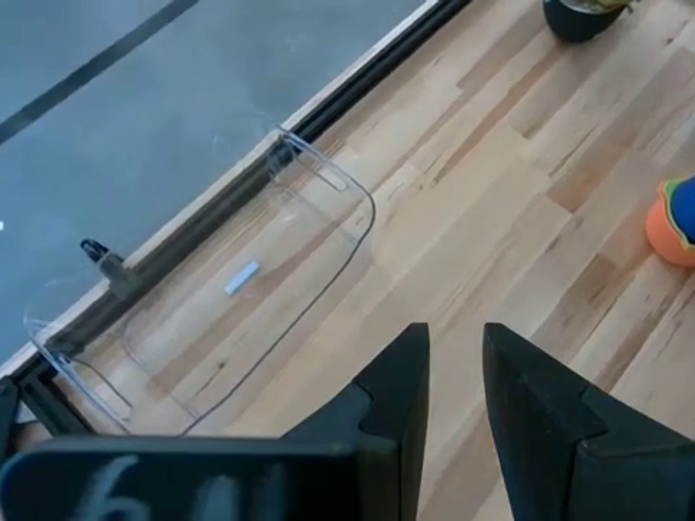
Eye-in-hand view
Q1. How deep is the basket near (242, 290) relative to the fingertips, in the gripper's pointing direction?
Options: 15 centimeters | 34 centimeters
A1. 34 centimeters

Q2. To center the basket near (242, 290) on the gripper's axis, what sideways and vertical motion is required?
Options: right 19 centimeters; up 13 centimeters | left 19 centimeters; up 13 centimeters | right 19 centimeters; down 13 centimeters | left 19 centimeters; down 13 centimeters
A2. left 19 centimeters; down 13 centimeters

